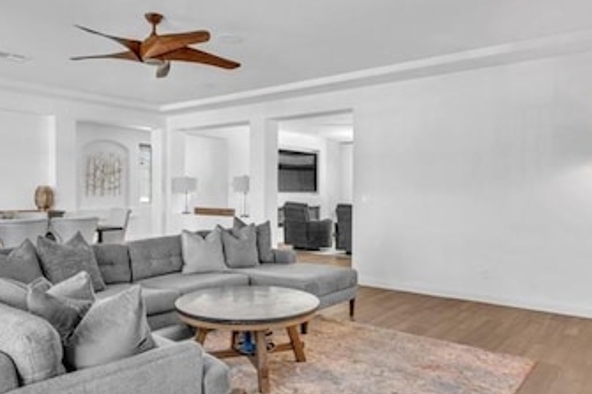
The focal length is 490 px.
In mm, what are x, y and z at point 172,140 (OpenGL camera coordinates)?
(-2357, 1084, -9377)

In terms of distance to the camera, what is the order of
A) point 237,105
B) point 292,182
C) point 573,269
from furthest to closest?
point 292,182 → point 237,105 → point 573,269

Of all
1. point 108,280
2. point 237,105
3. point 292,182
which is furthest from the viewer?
point 292,182

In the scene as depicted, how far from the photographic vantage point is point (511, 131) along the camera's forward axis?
535cm

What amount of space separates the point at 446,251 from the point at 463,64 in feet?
7.01

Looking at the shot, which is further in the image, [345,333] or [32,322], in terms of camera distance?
[345,333]

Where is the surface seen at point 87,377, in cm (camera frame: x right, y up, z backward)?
(-76, -66, -181)

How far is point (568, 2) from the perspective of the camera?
389 cm

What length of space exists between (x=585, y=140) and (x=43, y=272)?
5.01 metres

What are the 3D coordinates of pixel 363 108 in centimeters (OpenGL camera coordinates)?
(90, 119, -664)

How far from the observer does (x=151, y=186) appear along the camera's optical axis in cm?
957

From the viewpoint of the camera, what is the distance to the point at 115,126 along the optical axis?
8.89m

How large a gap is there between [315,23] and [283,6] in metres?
0.50

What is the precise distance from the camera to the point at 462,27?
4.47m

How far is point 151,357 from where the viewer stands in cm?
201

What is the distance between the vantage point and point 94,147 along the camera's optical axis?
28.5 ft

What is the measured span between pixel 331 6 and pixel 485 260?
129 inches

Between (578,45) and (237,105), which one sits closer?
(578,45)

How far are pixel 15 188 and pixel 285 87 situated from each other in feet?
14.3

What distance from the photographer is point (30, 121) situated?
760cm

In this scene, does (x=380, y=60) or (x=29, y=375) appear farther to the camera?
(x=380, y=60)

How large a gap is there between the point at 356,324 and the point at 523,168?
248 cm

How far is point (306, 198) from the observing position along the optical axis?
12.1 metres
